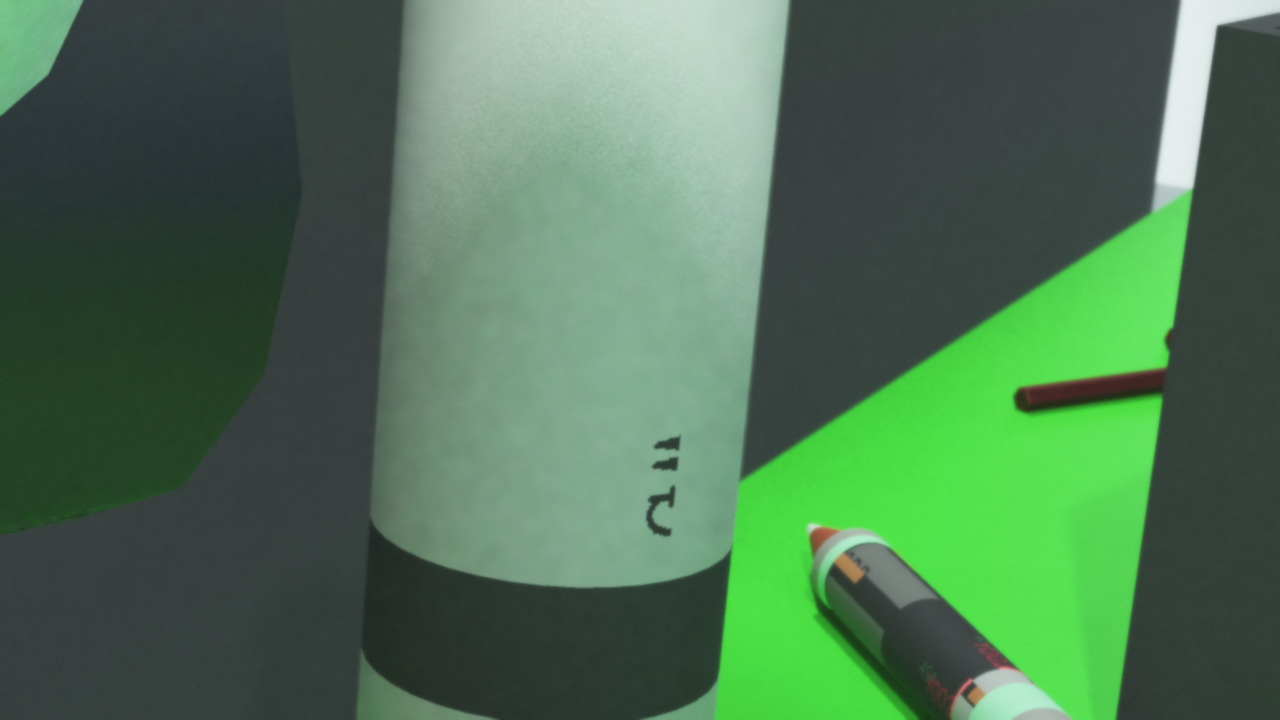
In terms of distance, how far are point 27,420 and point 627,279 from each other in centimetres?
20.3

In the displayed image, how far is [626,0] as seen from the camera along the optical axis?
1.209 ft

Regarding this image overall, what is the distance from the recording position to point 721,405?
1.298 ft

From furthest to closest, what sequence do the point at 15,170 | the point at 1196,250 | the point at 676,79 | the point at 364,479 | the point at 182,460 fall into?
the point at 364,479
the point at 1196,250
the point at 676,79
the point at 182,460
the point at 15,170

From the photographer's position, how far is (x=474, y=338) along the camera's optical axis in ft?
1.260

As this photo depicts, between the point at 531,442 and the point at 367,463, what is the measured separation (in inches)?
13.06

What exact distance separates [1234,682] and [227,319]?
262mm

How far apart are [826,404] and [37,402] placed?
855 millimetres

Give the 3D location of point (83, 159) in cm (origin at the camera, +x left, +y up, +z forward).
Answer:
(3.4, 1.2, 17.6)

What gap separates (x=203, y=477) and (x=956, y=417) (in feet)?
0.555

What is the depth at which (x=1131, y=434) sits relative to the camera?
2.055ft

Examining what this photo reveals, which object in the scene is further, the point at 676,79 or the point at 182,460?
the point at 676,79

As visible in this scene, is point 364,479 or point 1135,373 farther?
point 364,479

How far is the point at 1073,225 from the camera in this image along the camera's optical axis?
130.0 cm

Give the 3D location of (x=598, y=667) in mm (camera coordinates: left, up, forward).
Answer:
(6, -43, 395)

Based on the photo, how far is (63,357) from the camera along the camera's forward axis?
0.180 meters

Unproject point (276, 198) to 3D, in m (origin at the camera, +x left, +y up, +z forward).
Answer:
(0.024, 0.011, 0.187)

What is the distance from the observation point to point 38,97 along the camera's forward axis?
174mm

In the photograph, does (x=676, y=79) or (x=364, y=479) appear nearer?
(x=676, y=79)

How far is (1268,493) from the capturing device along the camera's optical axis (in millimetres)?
411

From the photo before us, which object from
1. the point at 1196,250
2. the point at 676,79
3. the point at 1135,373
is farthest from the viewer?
the point at 1135,373

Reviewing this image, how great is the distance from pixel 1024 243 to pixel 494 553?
0.864 metres

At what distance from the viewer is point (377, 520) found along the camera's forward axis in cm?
40.6
